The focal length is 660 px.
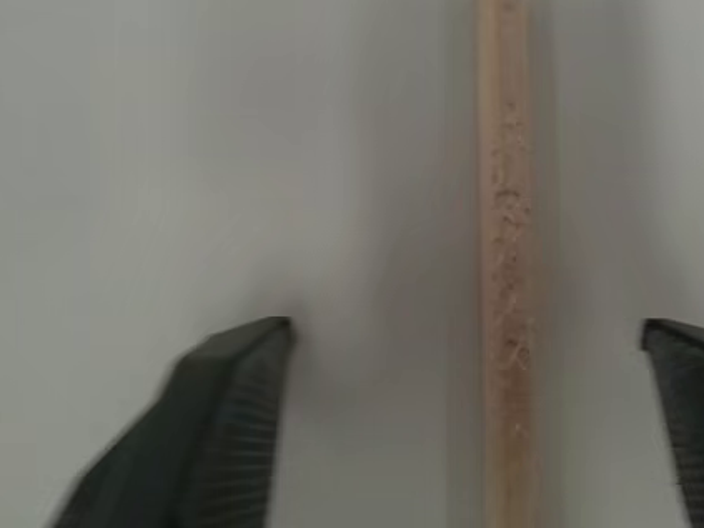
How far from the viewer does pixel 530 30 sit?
0.107 m

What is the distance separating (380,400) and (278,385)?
0.016 meters

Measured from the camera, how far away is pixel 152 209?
10.3cm

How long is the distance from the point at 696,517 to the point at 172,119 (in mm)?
93

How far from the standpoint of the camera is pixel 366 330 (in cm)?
10.1

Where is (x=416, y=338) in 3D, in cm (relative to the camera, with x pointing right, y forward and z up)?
(1.0, 10.1, -1.2)

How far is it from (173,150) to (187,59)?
15mm

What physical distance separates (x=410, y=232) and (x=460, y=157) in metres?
0.014

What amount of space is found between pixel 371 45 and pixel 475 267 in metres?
0.039

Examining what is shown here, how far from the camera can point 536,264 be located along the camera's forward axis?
0.334 feet

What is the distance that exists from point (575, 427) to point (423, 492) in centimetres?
2.5

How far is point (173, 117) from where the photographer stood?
4.11 inches

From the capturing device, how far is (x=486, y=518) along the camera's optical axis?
0.098 meters

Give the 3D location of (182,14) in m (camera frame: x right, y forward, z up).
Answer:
(-0.026, 0.106, 0.039)

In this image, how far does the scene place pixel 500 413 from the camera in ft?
0.323

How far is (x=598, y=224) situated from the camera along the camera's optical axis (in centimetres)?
10.3

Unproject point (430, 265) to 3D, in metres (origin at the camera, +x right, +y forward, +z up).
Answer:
(0.012, 0.102, 0.000)

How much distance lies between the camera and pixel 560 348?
10.0cm
